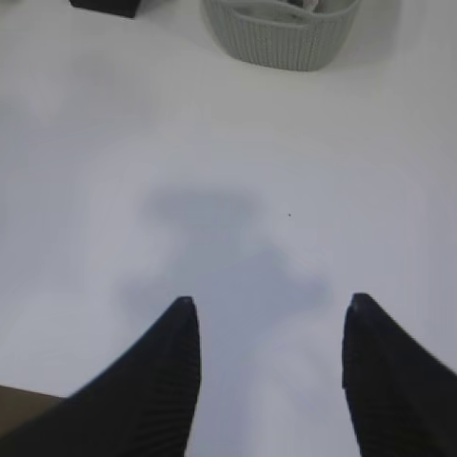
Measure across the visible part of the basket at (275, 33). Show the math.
Real span ≈ 12.8 cm
Edge pixels: (216, 35), (347, 35)
Apparent span = 347 - 216 = 131 px
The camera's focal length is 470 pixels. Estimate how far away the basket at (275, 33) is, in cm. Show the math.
Depth = focal length × real span / apparent span = 470 × 12.8 / 131 = 45.9 cm
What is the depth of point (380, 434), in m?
0.090
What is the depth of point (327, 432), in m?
0.366
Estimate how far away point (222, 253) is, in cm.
41.7
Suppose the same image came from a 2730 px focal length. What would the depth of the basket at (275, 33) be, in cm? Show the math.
Depth = focal length × real span / apparent span = 2730 × 12.8 / 131 = 266.7 cm
